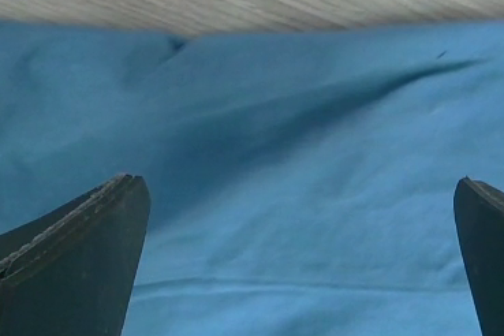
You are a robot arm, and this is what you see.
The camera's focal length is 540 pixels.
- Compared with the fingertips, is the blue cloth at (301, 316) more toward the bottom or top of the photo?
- bottom
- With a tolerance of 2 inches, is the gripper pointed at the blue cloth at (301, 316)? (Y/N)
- N
